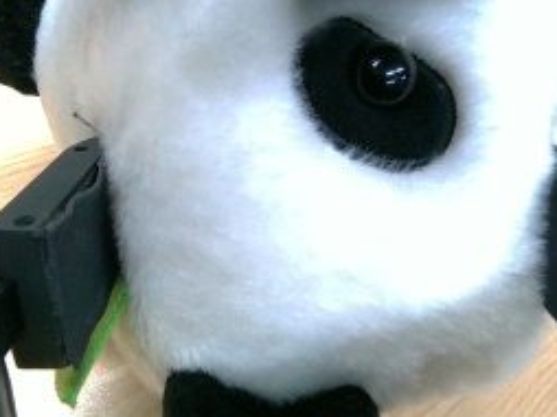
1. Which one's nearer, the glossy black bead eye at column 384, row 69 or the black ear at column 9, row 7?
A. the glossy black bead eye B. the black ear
A.
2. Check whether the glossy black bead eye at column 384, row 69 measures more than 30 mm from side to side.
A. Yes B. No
B.
